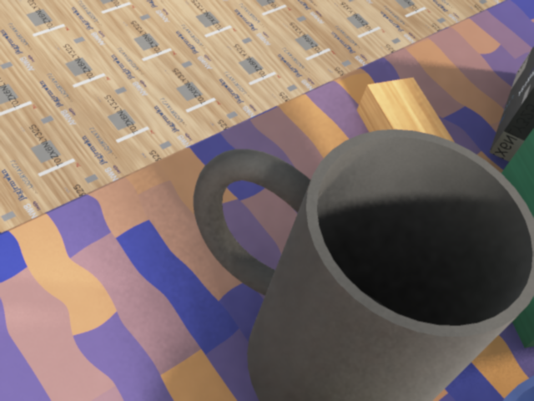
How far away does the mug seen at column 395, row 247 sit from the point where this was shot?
0.268 m
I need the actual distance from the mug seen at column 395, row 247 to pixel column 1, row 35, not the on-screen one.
1.464 m
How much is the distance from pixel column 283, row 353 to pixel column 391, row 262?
0.063 m
